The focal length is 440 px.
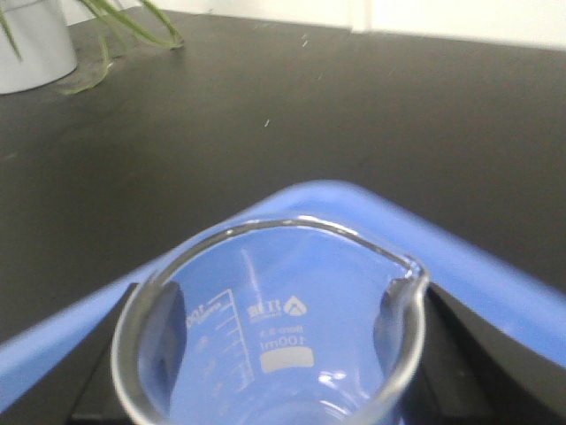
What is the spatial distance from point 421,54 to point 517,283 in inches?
18.19

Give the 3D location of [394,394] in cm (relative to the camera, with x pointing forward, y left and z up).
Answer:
(8.0, -2.0, -3.5)

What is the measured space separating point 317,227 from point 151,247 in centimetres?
22.9

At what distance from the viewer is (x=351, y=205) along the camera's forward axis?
0.864ft

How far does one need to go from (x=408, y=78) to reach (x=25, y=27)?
0.514 meters

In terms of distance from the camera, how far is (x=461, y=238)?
0.288 metres

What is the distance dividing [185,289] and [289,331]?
3.6cm

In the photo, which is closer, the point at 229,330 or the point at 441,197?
the point at 229,330

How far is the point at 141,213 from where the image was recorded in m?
0.355

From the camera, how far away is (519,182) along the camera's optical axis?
331 millimetres

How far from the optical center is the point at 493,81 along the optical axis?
0.494 m

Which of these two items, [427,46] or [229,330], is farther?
[427,46]

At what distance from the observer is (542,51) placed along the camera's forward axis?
0.544 meters

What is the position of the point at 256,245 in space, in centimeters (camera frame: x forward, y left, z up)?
(11.6, 0.7, -1.2)

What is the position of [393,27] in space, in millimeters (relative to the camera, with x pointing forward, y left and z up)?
(615, -153, 240)

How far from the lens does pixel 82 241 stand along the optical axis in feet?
1.092

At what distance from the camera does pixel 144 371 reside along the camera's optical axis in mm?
85

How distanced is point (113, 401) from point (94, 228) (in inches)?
11.65

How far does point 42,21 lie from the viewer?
615mm

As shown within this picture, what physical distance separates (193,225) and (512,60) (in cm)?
44.1

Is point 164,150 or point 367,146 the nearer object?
point 367,146

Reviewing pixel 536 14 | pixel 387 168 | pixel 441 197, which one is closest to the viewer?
pixel 441 197

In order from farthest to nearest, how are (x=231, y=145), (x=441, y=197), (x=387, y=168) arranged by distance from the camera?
1. (x=231, y=145)
2. (x=387, y=168)
3. (x=441, y=197)
